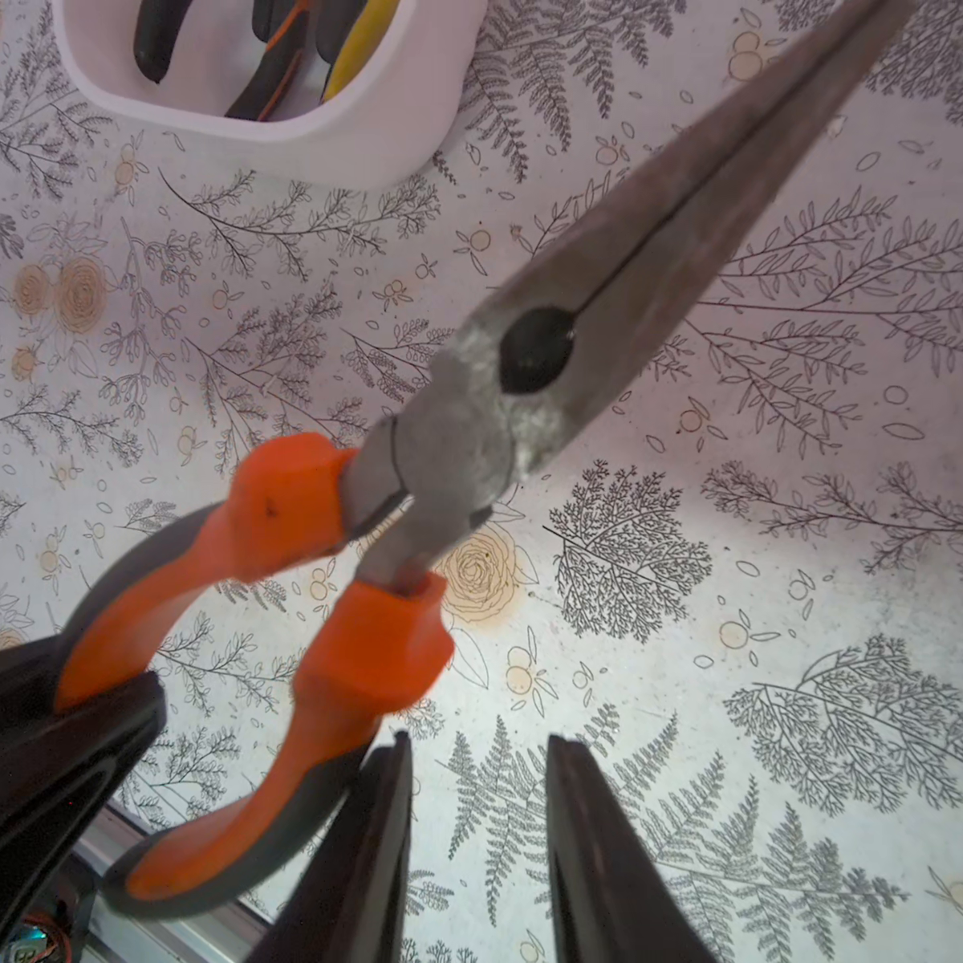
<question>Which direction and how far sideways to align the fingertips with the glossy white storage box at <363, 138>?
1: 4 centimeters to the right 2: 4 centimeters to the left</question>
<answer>2: 4 centimeters to the left</answer>
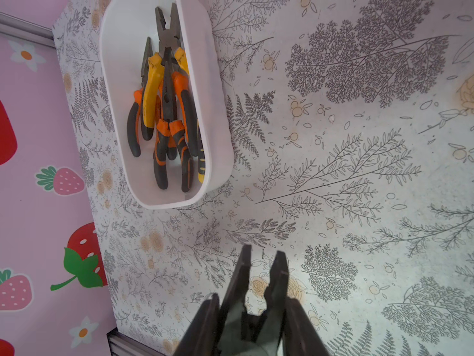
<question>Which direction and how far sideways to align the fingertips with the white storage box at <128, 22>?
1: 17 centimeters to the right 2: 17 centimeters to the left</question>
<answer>2: 17 centimeters to the left</answer>
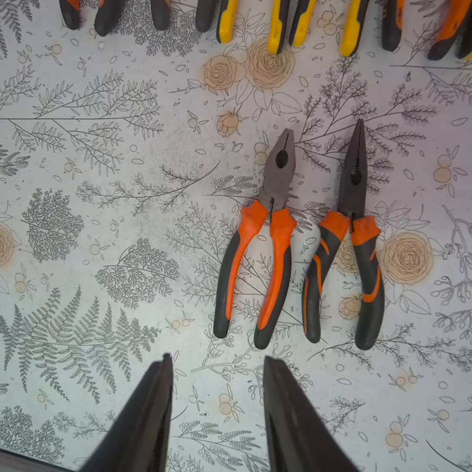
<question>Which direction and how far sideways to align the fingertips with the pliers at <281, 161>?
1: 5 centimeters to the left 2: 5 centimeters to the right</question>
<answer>2: 5 centimeters to the right</answer>
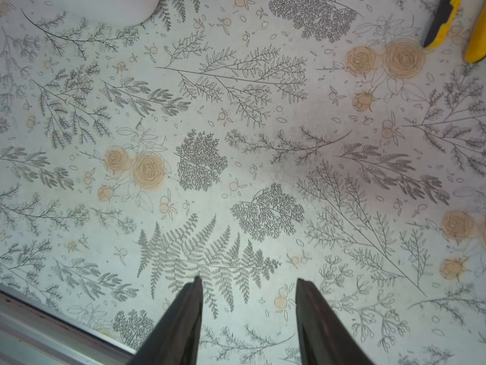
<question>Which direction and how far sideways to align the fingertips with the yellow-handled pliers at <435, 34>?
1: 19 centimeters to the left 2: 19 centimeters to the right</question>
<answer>2: 19 centimeters to the right</answer>
